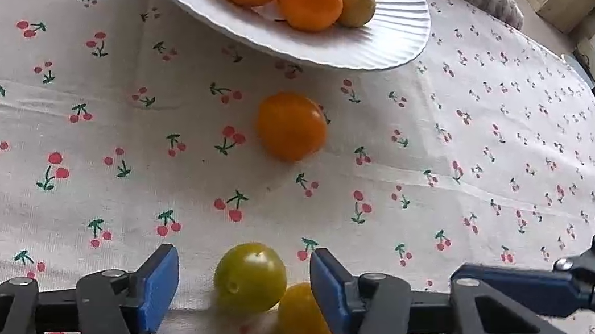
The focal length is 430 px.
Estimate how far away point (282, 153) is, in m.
0.207
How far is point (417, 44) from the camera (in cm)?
23.8
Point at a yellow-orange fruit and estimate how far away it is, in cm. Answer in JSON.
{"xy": [305, 318], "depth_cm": 15.8}
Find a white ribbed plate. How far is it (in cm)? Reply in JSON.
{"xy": [399, 20], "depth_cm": 26.0}
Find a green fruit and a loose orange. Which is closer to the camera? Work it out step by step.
Green fruit: pixel (250, 276), depth ~ 15.6 cm
Loose orange: pixel (290, 125), depth ~ 20.1 cm
Depths: 15.6 < 20.1
Answer: green fruit
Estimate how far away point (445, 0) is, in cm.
36.9
